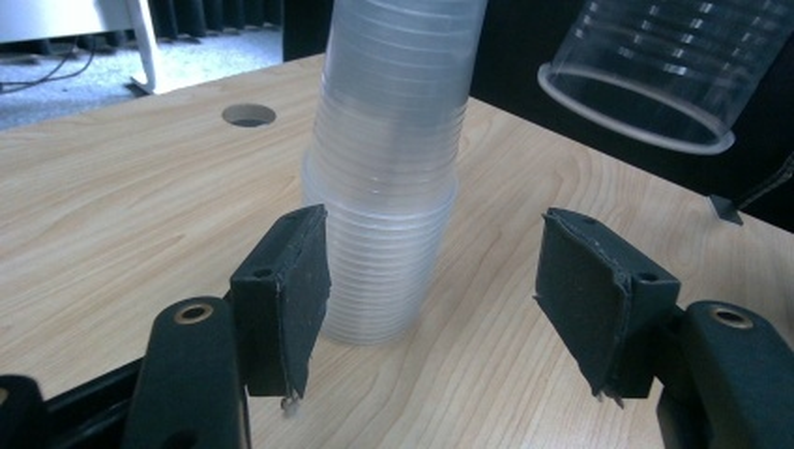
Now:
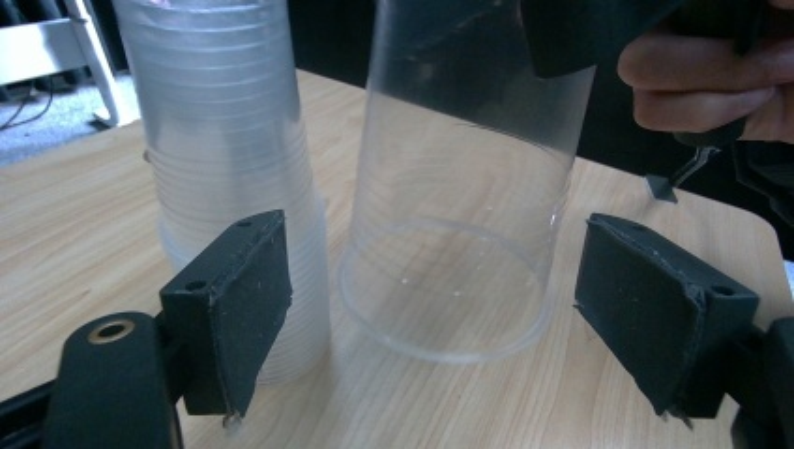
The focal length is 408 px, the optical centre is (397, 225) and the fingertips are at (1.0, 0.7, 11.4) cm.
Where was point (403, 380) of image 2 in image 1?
[492, 358]
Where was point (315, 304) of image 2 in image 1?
[423, 275]
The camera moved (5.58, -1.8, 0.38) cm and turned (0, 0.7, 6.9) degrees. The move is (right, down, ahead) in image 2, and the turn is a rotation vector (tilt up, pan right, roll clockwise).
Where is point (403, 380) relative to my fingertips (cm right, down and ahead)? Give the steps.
Same point in image 1: (492, 358)
Lens distortion: small
Without the rotation = (492, 358) rotated by (0, -0.7, -6.9) degrees = (502, 346)
Disparity in x = 502 - 403 = 99 px
Pixels from centre = 502 - 397 = 105 px
Depth = (focal length * move right - pixels from centre * move ahead) / disparity = (408 * 5.58 - 105 * 0.38) / 99 = (2276.64 - 39.9) / 99 = 2236.74 / 99 = 22.6 cm
Right of the camera = (x - centre x) * depth / focal length = (403 - 397) * 22.6 / 408 = 0.3 cm
Down from the camera = (y - centre y) * depth / focal length = (380 - 225) * 22.6 / 408 = 8.6 cm
Offset = (right, down, depth) - fingertips = (0.3, 8.6, 22.6) - (1.0, 0.7, 11.4) = (-0.7, 7.9, 11.2) cm
Between the fingers? no
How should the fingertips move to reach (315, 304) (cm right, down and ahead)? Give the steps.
Same point in image 1: (423, 275)
Lens distortion: small
Without the rotation = (423, 275) rotated by (0, -0.7, -6.9) degrees = (424, 272)
Disparity in x = 424 - 315 = 109 px
Pixels from centre = 424 - 397 = 27 px
Depth = (focal length * move right - pixels from centre * move ahead) / disparity = (408 * 5.58 - 27 * 0.38) / 109 = (2276.64 - 10.26) / 109 = 2266.38 / 109 = 20.8 cm
Right of the camera = (x - centre x) * depth / focal length = (315 - 397) * 20.8 / 408 = -4.2 cm
Down from the camera = (y - centre y) * depth / focal length = (304 - 225) * 20.8 / 408 = 4.0 cm
Offset = (right, down, depth) - fingertips = (-4.2, 4.0, 20.8) - (1.0, 0.7, 11.4) = (-5.2, 3.3, 9.4) cm
Between the fingers? no
